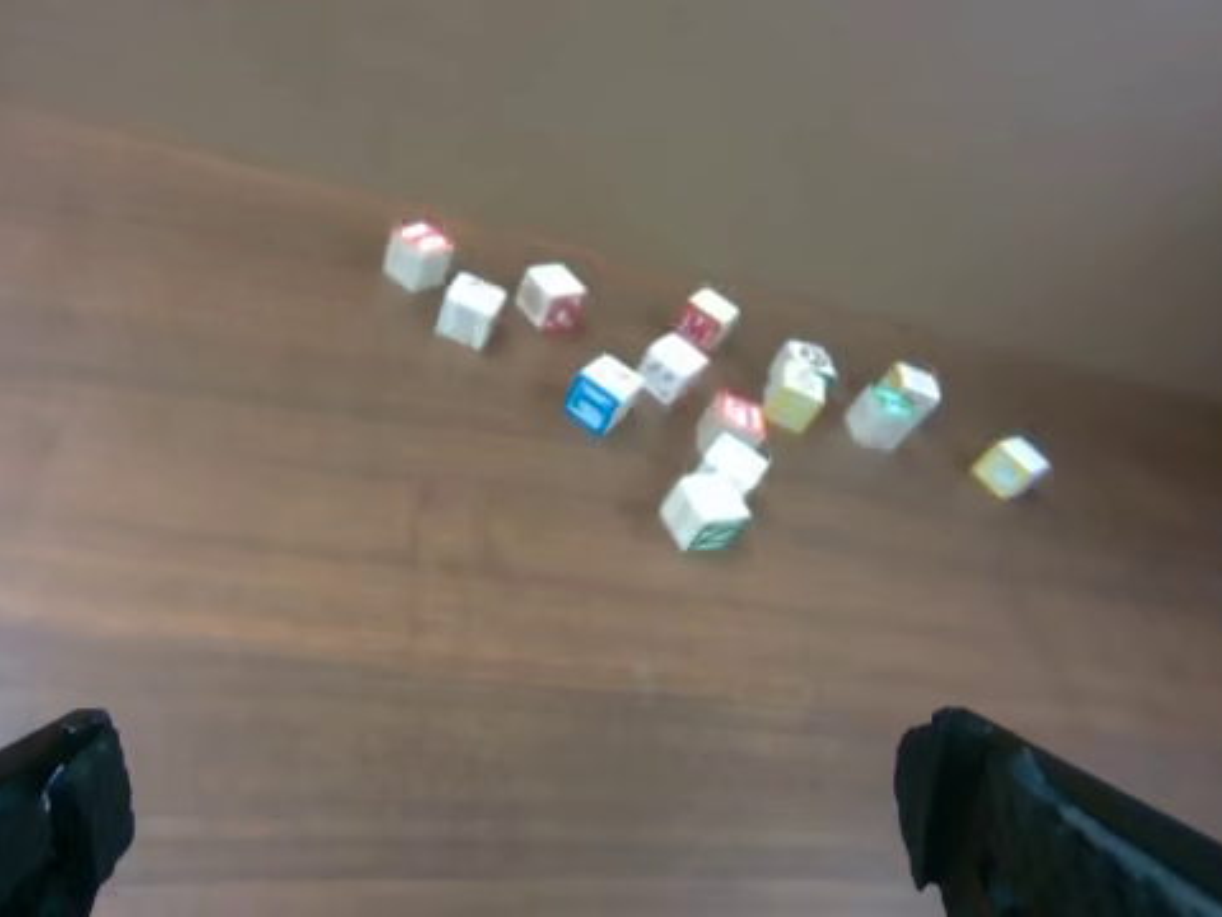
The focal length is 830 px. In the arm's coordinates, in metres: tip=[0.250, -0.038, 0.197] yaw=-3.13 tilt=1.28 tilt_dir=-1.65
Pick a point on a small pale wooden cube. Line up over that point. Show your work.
Small pale wooden cube: at (673, 360)
Spot straight below the gripper: below the picture
Gap right in the picture ~ 0.153 m
Gap up in the picture ~ 0.372 m
Picture right, in the arm's axes = (cos(yaw), sin(yaw)) = (cos(-3.13), sin(-3.13)) = (-1.000, -0.012)
Picture up, in the arm's axes = (-sin(yaw), cos(yaw)) = (0.012, -1.000)
Move = gap right * picture right + gap up * picture up = 0.153 * (-1.000, -0.012) + 0.372 * (0.012, -1.000) = (-0.149, -0.374) m
New position = tip + move = (0.250, -0.038) + (-0.149, -0.374) = (0.101, -0.412) m
Length of the move = sqrt((-0.149)**2 + (-0.374)**2) = 0.403 m
Lined up to begin with (within 0.02 m)? 0.403 >= 0.02, so no
